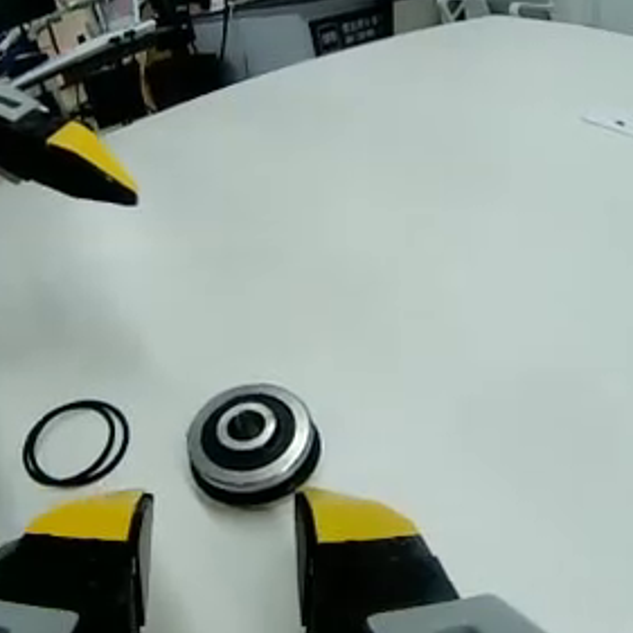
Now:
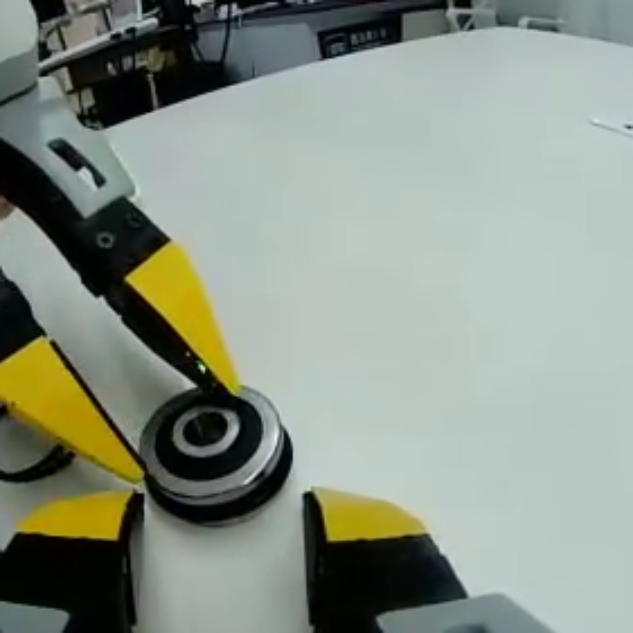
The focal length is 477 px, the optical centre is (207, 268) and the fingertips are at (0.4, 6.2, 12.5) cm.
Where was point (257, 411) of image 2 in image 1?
[290, 408]
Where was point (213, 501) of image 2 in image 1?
[254, 488]
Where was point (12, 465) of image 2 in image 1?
[61, 471]
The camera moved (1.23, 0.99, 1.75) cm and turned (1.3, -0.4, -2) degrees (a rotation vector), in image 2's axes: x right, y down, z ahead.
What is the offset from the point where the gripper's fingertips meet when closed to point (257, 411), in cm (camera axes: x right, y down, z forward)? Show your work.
Match in image 1: (290, 408)
Lens distortion: small
Corrected for the turn = (290, 408) rotated by (-1.3, 0.4, 2) degrees = (289, 423)
Parallax in x = 289 - 257 = 32 px
Pixels from centre = 289 - 207 = 82 px
Depth = (focal length · move right - pixels from centre · move ahead) / parallax = (477 · 1.23 - 82 · 1.75) / 32 = (586.71 - 143.5) / 32 = 443.21 / 32 = 13.9 cm
Right of the camera ≈ 1.5 cm
Down from the camera ≈ 4.3 cm
From the fingertips = (right, down, depth) - fingertips = (1.5, 4.3, 13.9) - (0.4, 6.2, 12.5) = (1.1, -1.9, 1.4) cm
Would closing now pinch that exact spot? no
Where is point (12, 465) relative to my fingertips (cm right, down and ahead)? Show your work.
Match in image 1: (61, 471)
Lens distortion: too large to triangulate
Estimated depth ≈ 15.5 cm
Right of the camera ≈ -7.2 cm
Down from the camera ≈ 7.3 cm
From the fingertips = (right, down, depth) - fingertips = (-7.2, 7.3, 15.5) - (0.4, 6.2, 12.5) = (-7.6, 1.1, 3.0) cm
Would closing now pinch that exact spot? no
